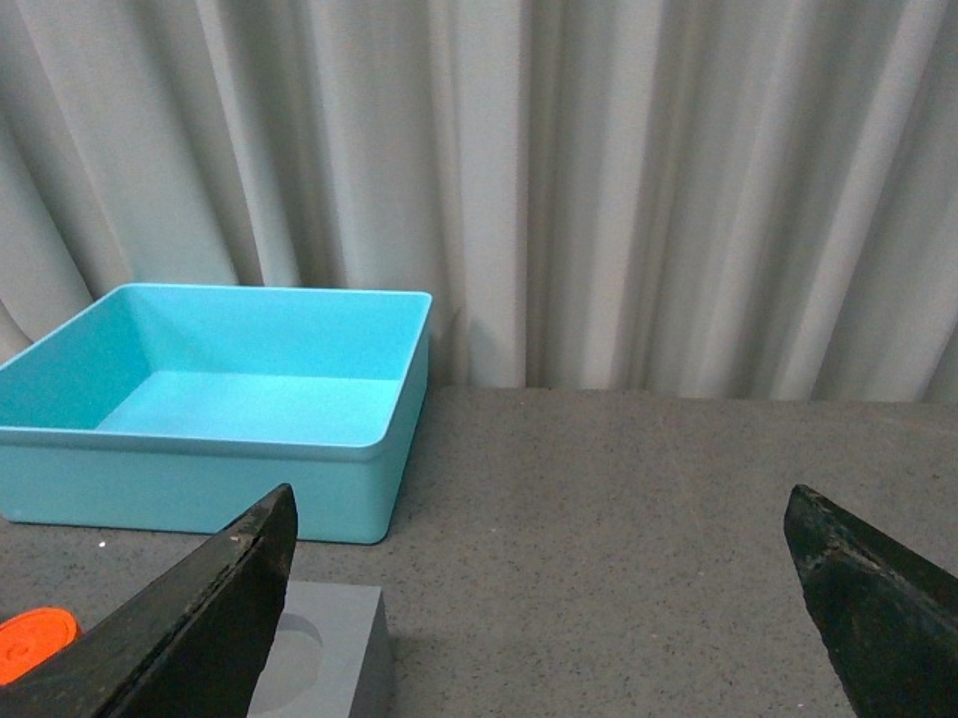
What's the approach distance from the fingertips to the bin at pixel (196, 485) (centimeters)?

23.7 cm

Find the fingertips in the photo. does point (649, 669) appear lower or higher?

lower

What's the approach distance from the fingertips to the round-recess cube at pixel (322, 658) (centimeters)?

9.8 cm

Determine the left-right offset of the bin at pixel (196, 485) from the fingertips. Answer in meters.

0.205 m to the left

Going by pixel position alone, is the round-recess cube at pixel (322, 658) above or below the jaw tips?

below

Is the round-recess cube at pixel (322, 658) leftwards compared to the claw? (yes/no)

yes

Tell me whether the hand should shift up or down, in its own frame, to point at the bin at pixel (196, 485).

down

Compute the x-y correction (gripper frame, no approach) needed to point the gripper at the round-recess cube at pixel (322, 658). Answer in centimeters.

8.3 cm to the left, 19.2 cm down

